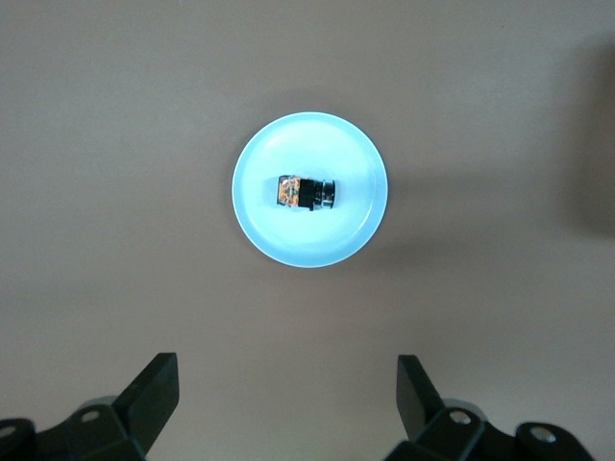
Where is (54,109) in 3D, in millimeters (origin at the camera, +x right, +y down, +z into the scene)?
(-296, -144, 426)

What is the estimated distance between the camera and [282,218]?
464 millimetres

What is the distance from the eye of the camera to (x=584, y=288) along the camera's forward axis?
0.514 metres

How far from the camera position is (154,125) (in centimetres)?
43.5

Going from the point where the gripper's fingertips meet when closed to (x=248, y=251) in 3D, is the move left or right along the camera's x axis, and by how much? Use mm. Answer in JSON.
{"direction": "left", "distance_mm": 69}

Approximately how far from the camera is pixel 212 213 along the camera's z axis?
0.462 metres

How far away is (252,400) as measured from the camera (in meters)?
0.525

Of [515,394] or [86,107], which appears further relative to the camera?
[515,394]

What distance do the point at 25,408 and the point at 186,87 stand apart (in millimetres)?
487

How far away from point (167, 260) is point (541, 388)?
0.564 metres

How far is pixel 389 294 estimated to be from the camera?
50.0 centimetres

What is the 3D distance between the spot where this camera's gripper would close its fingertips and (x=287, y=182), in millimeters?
292

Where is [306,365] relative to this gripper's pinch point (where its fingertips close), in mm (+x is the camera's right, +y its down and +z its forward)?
(4, 120, 353)

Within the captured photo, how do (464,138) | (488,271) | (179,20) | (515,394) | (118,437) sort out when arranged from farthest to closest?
(515,394)
(488,271)
(464,138)
(179,20)
(118,437)

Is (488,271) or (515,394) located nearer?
(488,271)

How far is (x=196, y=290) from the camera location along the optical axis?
48.4 centimetres

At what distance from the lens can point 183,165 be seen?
17.60 inches

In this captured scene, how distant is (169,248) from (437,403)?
417mm

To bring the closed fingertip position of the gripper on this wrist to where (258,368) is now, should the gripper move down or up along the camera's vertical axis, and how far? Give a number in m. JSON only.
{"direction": "down", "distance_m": 0.123}

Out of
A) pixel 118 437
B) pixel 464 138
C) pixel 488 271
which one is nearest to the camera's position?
pixel 118 437

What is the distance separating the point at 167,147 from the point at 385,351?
39.2cm

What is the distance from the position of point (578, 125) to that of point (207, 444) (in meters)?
0.662

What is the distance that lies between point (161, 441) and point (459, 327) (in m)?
0.456

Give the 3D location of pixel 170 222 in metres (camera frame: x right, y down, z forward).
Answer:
(-0.174, -0.015, 0.462)

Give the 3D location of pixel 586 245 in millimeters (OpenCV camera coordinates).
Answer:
(373, 15, 499)

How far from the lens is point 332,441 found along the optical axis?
549 millimetres
